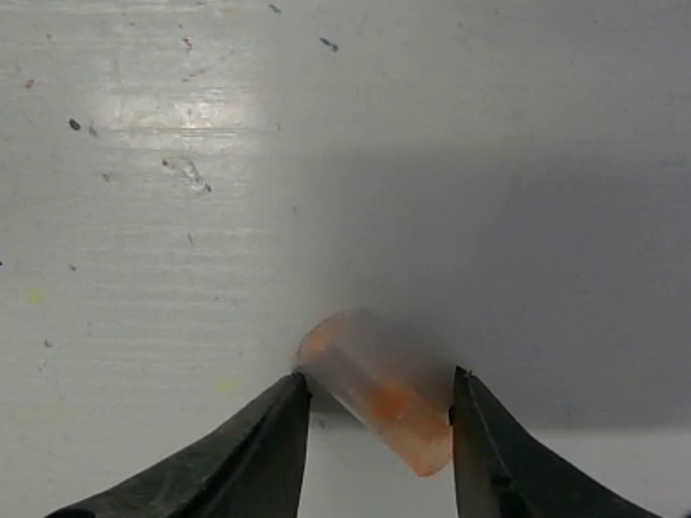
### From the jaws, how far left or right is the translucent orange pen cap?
4 mm to the left

